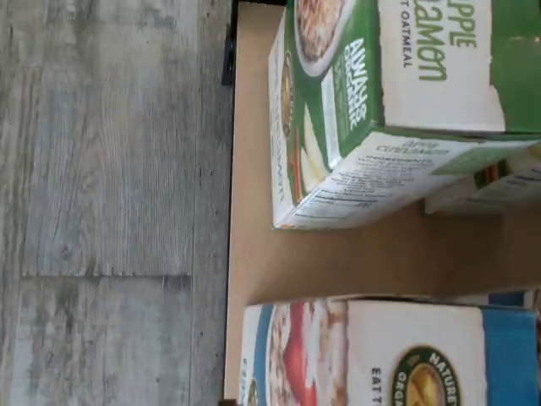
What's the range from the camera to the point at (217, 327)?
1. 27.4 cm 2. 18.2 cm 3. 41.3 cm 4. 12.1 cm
3.
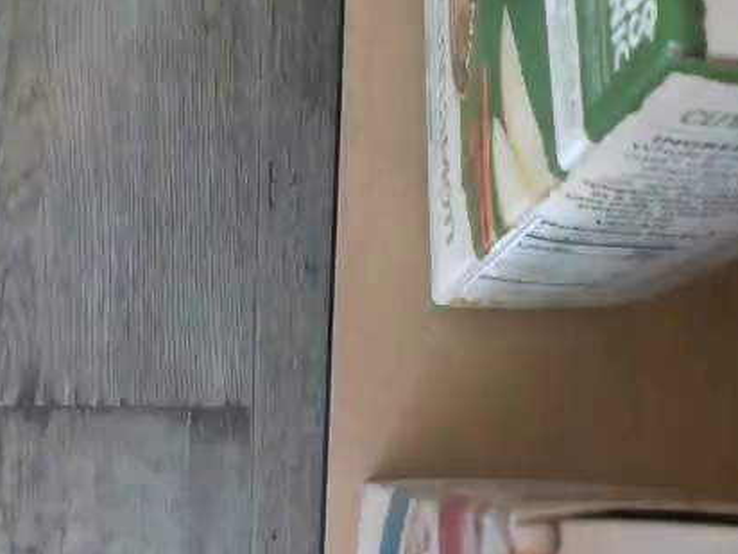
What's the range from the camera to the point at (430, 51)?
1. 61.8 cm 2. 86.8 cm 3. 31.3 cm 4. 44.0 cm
3.
